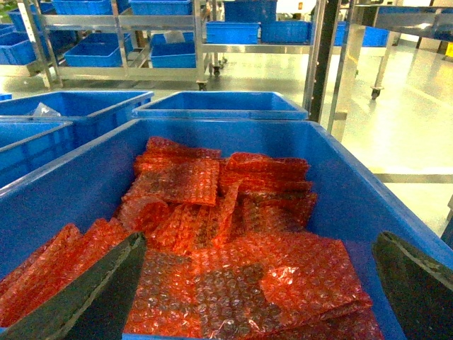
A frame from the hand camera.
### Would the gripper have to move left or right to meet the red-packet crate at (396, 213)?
right

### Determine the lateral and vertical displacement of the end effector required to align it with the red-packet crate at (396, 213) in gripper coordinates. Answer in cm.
11.6cm right, then 6.2cm down

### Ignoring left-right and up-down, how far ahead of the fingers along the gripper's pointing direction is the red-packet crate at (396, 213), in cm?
9.8cm

